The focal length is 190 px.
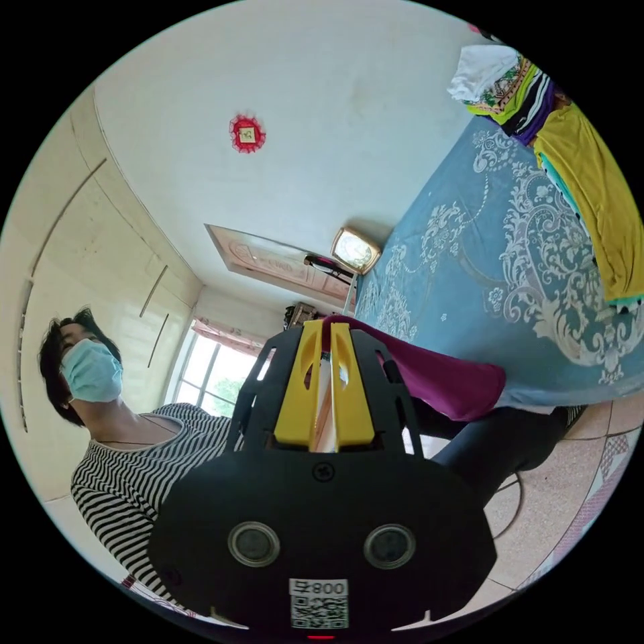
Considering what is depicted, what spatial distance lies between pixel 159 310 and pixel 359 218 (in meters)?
5.011

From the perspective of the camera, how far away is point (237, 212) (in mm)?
2118

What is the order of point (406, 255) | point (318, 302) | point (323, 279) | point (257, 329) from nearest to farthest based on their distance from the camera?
point (406, 255), point (323, 279), point (318, 302), point (257, 329)

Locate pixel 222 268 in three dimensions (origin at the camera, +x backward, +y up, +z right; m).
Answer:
(-3.925, 1.423, -2.421)

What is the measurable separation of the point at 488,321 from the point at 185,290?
614.5 cm

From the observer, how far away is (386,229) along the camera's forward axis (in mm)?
1802

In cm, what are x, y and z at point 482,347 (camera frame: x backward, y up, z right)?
(-46.8, -5.7, 49.9)

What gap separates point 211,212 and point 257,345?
146.83 inches

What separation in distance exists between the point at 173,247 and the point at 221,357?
3417 millimetres

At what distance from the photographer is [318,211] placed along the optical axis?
1851mm

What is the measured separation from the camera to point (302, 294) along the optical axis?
412.5 cm

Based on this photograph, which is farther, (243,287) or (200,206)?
(243,287)

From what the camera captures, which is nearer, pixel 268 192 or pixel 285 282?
pixel 268 192

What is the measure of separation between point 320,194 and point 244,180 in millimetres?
880

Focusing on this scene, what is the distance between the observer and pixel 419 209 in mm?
1192

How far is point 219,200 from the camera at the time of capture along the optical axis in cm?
190.5

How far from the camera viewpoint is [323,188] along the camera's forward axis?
152.4 centimetres

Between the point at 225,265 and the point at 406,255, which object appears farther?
the point at 225,265

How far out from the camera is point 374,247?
194.5 centimetres

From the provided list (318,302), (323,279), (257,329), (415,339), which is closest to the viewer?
(415,339)

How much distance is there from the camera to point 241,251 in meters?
3.219

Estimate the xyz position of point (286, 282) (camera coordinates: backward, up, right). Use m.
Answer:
(-4.085, 1.054, -0.873)

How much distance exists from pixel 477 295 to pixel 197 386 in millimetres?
6722
